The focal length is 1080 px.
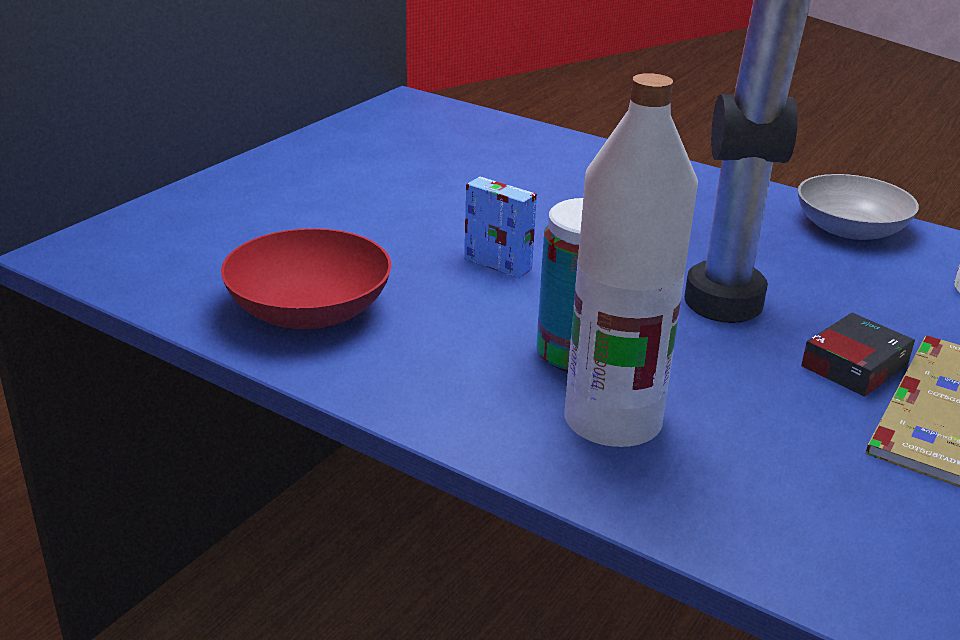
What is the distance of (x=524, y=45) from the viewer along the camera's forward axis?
3.66m

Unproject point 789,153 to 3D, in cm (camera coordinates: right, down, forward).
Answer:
(29.5, -15.9, 102.5)

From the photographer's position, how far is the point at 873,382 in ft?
3.30

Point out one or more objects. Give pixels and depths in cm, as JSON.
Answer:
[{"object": "bottle", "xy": [630, 273], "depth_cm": 84.2}, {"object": "bowl", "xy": [856, 205], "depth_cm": 135.0}]

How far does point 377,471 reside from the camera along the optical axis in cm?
184.3

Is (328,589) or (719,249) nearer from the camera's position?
(719,249)

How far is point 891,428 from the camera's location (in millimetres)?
945

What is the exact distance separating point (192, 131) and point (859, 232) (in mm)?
827

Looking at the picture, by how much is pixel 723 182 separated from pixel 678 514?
1.205 feet

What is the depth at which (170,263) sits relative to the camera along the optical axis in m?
1.19

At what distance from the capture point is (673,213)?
2.691 ft

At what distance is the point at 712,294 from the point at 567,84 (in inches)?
103.67

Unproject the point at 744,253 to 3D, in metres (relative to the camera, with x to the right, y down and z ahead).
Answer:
(0.267, -0.067, 1.089)

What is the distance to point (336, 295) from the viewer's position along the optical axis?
112.9 cm

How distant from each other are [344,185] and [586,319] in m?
0.58

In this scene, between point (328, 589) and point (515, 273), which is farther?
point (328, 589)

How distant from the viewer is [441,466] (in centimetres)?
90.2

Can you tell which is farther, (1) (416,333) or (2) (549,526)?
(1) (416,333)
